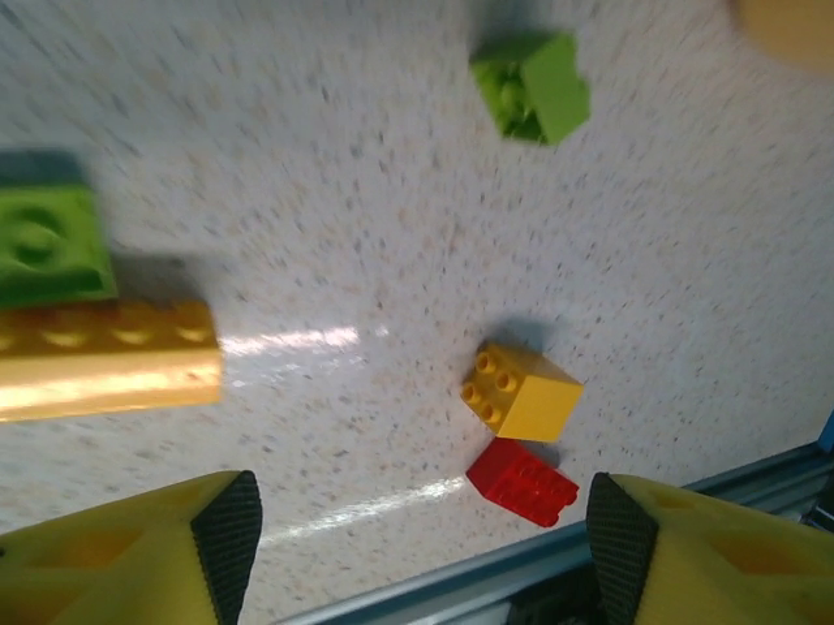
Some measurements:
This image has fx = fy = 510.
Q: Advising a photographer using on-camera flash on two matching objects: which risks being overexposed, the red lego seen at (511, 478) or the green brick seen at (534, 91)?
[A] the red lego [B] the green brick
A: B
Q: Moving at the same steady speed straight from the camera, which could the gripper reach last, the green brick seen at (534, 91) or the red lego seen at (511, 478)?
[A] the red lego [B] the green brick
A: A
